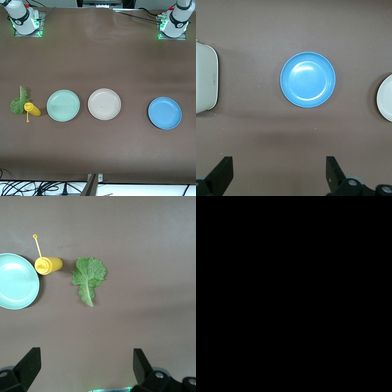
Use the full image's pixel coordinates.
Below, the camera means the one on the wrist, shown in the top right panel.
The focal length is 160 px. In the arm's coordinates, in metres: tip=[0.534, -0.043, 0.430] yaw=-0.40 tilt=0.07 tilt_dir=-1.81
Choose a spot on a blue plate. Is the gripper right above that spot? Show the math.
Blue plate: at (308, 79)
Going straight down, the gripper lands at: (285, 97)
Error right in the picture: about 0.084 m
Error up in the picture: about 0.067 m
Picture right, in the arm's axes = (cos(yaw), sin(yaw)) = (cos(-0.40), sin(-0.40)) = (0.921, -0.389)
Picture up, in the arm's axes = (-sin(yaw), cos(yaw)) = (0.389, 0.921)
Move = error right * picture right + error up * picture up = 0.084 * (0.921, -0.389) + 0.067 * (0.389, 0.921) = (0.103, 0.029) m
Target = tip + move = (0.534, -0.043) + (0.103, 0.029) = (0.637, -0.014) m
Distance to move = sqrt(0.103^2 + 0.029^2) = 0.107 m
Lined up (within 0.02 m)? 0.107 >= 0.02, so no
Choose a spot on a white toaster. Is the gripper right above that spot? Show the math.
White toaster: at (201, 77)
Going straight down, the gripper lands at: (285, 97)
Error right in the picture: about -0.243 m
Error up in the picture: about 0.084 m
Picture right, in the arm's axes = (cos(yaw), sin(yaw)) = (cos(-0.40), sin(-0.40)) = (0.921, -0.389)
Picture up, in the arm's axes = (-sin(yaw), cos(yaw)) = (0.389, 0.921)
Move = error right * picture right + error up * picture up = -0.243 * (0.921, -0.389) + 0.084 * (0.389, 0.921) = (-0.191, 0.172) m
Target = tip + move = (0.534, -0.043) + (-0.191, 0.172) = (0.343, 0.129) m
Distance to move = sqrt((-0.191)^2 + 0.172^2) = 0.257 m
Lined up (within 0.02 m)? 0.257 >= 0.02, so no
